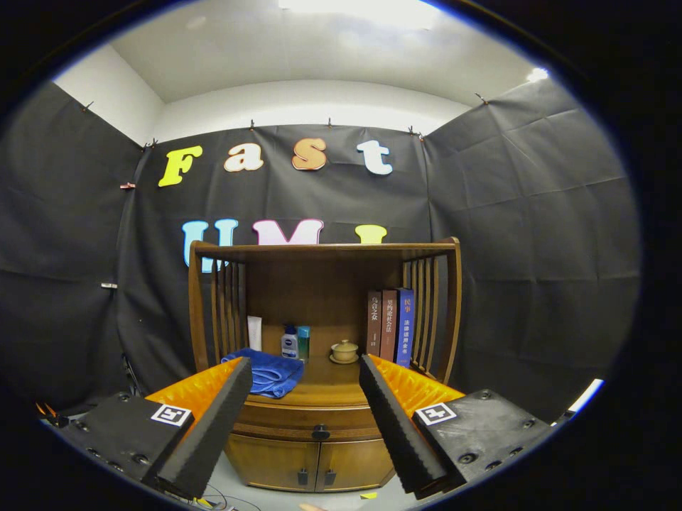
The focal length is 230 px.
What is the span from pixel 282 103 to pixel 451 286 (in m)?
1.834

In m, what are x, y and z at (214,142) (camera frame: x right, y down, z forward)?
(-0.804, -0.890, 1.204)

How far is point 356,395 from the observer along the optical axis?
1.434ft

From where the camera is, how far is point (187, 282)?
1.019m

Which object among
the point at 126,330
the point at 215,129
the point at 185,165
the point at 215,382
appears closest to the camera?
the point at 215,382

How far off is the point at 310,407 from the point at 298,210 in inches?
40.03

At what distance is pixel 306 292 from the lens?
2.504ft

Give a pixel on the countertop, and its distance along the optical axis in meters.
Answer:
(337, 387), 0.485 meters

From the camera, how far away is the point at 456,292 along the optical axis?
1.417ft

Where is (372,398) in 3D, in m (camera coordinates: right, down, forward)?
(0.021, 0.089, 0.104)

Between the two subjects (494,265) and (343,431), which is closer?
(343,431)

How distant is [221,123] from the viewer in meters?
1.284

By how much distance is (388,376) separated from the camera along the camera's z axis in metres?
0.111

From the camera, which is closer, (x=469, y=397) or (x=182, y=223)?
(x=469, y=397)

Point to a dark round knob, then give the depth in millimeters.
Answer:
(320, 431), 352 millimeters

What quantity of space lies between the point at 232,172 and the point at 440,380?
1.443m

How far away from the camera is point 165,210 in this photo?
1.052 meters

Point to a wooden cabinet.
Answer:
(217,298)

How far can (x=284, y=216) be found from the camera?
1.148 metres

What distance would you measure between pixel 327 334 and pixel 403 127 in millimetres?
1650

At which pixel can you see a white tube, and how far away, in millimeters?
(254, 332), 660 millimeters

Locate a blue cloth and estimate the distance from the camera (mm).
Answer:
(268,372), 455 mm
